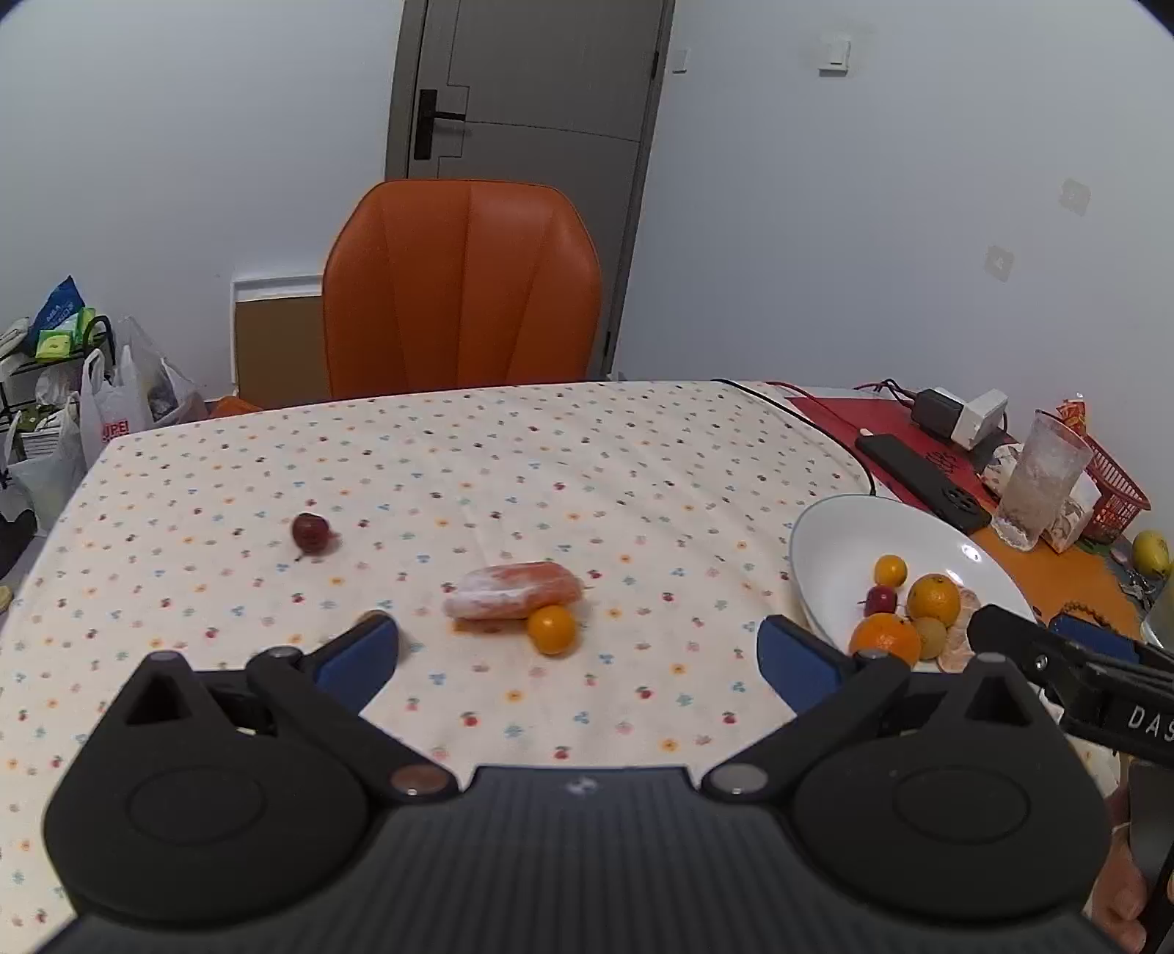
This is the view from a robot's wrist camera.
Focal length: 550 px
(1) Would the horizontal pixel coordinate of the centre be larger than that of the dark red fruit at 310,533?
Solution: yes
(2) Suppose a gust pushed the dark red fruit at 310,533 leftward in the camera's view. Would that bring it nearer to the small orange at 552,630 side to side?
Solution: no
